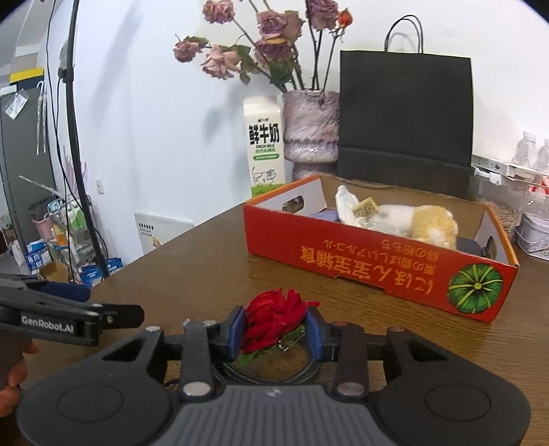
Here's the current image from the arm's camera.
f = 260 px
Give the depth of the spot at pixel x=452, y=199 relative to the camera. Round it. 36 cm.
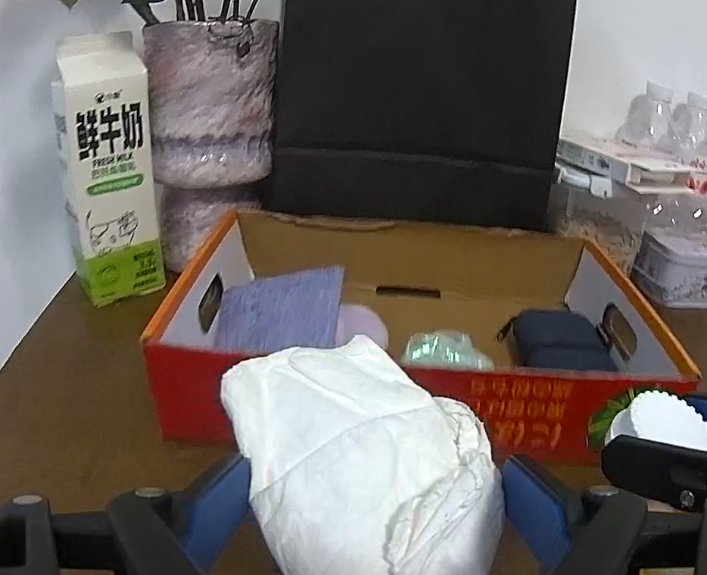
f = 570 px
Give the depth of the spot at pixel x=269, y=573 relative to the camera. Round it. 24 cm.
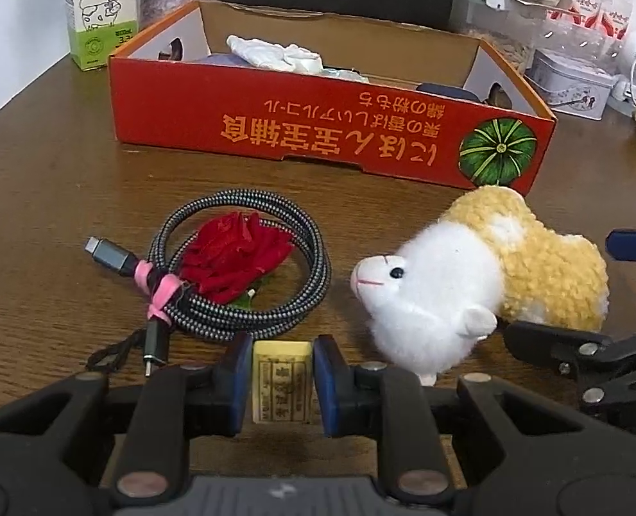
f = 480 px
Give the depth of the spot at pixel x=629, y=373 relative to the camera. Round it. 14 cm.
